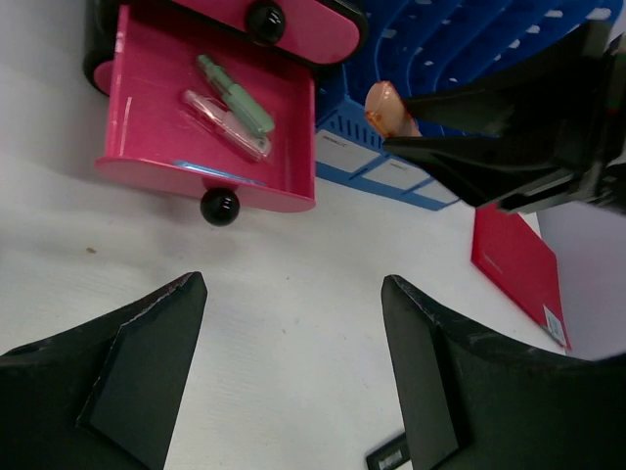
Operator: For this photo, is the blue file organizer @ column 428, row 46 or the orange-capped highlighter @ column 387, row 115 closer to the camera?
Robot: The orange-capped highlighter.
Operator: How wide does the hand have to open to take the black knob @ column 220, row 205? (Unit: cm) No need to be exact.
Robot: 3 cm.
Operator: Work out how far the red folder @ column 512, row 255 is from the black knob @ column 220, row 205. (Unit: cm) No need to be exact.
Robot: 64 cm.
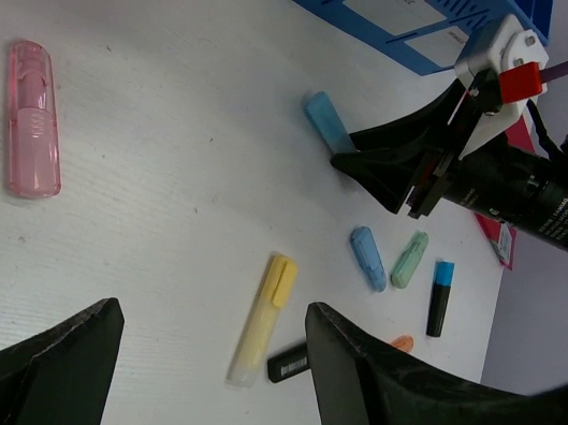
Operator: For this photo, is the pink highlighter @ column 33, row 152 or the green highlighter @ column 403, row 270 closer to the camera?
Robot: The pink highlighter.
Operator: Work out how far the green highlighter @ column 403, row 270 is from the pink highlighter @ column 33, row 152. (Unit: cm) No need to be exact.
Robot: 42 cm.
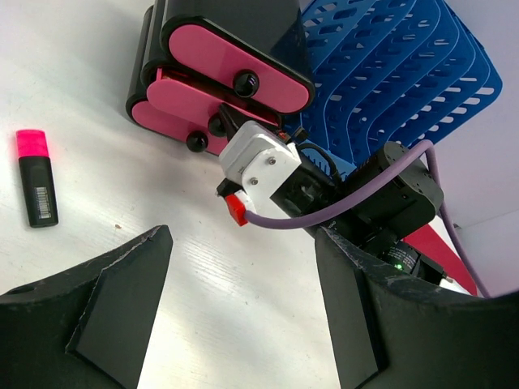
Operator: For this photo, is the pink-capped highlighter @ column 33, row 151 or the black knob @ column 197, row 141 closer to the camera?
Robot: The pink-capped highlighter.
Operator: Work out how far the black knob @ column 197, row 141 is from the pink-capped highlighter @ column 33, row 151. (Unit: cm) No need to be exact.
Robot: 19 cm.
